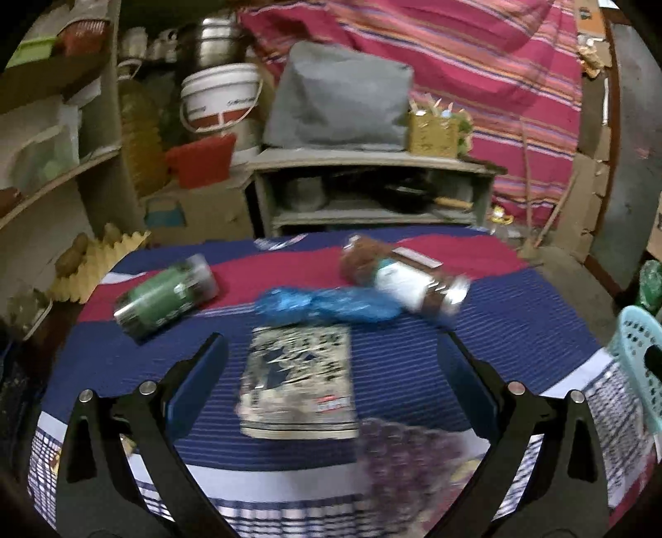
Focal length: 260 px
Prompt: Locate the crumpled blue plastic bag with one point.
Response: (327,306)

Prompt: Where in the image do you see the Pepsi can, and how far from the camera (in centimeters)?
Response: The camera can't see the Pepsi can from here.

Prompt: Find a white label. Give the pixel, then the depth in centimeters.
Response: (406,282), 24.5 cm

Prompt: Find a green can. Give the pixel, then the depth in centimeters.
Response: (166,296), 23.9 cm

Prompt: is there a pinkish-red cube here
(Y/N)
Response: N

